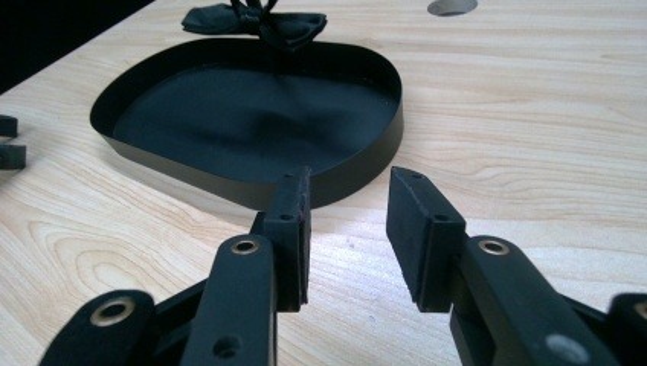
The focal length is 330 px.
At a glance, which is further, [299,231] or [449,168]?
[449,168]

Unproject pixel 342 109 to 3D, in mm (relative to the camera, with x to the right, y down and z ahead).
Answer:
(16, -59, 266)

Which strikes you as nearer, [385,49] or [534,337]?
[534,337]

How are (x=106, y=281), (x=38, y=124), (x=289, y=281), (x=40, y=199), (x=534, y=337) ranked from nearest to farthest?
(x=534, y=337), (x=289, y=281), (x=106, y=281), (x=40, y=199), (x=38, y=124)

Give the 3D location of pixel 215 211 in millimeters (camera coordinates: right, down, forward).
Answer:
(-72, 19, 224)

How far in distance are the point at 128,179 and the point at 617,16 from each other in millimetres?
423

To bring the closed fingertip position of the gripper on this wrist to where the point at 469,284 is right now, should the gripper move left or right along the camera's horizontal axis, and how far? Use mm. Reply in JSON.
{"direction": "right", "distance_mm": 21}

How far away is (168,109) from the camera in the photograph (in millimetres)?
328

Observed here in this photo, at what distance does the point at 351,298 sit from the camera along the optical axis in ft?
0.544

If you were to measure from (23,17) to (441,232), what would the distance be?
0.919 metres

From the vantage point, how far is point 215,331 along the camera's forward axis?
0.049m

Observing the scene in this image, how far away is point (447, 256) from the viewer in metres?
0.075

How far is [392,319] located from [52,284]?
0.215 m

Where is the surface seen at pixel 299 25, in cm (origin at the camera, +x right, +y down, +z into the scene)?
(-1.6, -10.7, 22.5)

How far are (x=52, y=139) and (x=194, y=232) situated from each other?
0.251 metres

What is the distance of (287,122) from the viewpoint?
0.270 meters

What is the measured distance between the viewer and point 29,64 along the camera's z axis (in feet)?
2.217

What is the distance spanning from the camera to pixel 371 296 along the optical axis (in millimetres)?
164

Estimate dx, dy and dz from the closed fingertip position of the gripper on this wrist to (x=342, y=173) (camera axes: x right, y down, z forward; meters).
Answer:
(0.002, -0.012, 0.078)

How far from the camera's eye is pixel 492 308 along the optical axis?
2.22 inches

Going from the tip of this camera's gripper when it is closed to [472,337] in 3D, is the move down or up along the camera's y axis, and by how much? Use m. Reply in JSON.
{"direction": "down", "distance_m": 0.024}

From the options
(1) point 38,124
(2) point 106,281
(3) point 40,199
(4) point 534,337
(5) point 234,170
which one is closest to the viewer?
(4) point 534,337

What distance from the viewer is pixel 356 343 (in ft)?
0.497

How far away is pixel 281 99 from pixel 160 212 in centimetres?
13.6

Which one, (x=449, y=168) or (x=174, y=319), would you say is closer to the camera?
(x=174, y=319)

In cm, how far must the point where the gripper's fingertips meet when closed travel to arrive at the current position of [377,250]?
7.7

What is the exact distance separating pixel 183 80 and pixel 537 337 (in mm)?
390
